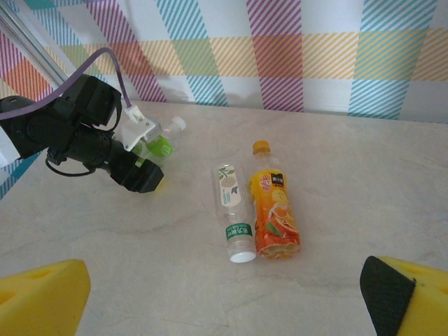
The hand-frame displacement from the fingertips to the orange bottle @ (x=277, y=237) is 7.5 cm to the right, 17.6 cm down and 22.6 cm forward.
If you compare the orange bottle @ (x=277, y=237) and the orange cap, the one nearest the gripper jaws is the orange bottle.
